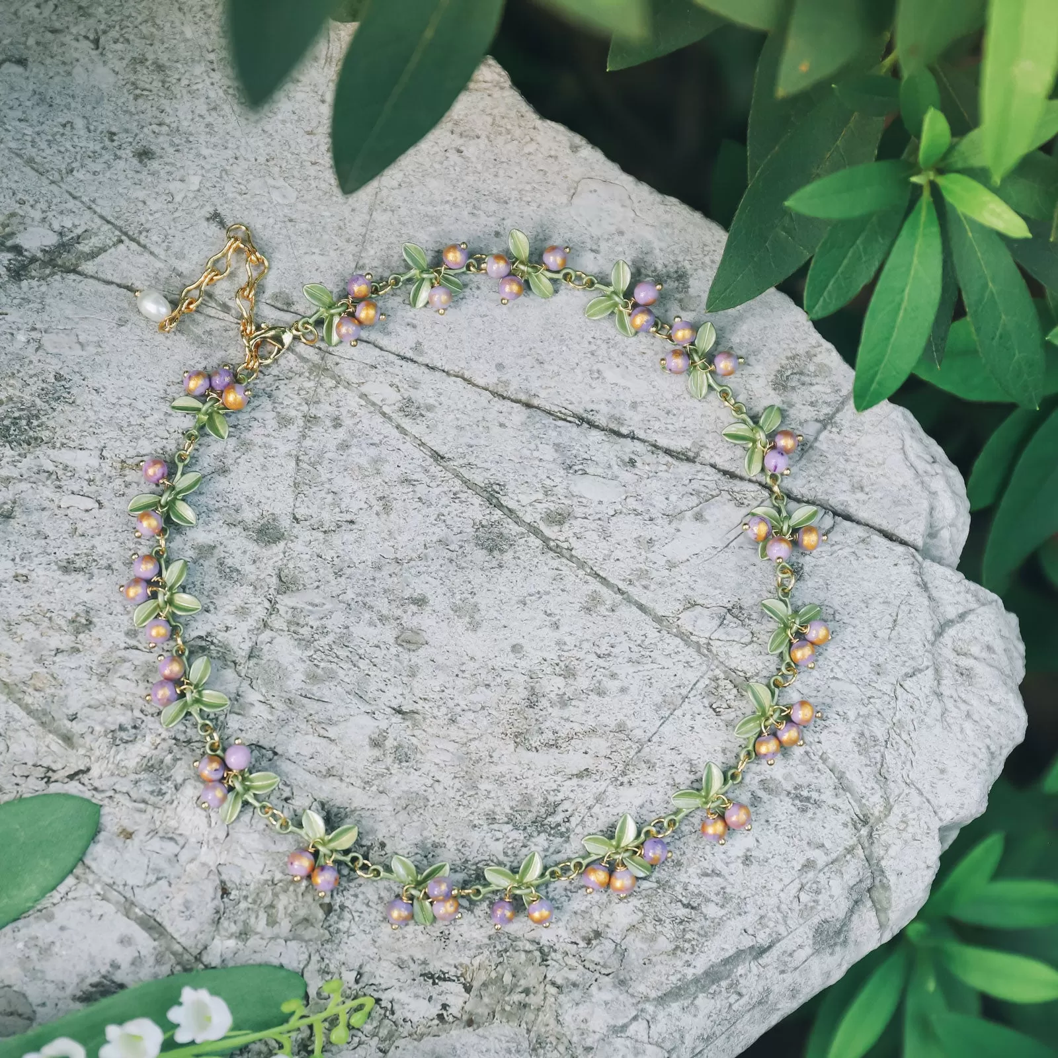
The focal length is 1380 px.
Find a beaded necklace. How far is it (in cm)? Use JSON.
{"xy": [349, 325], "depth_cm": 28.8}
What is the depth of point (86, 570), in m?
0.28
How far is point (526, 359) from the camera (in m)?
0.30
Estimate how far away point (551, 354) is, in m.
0.30
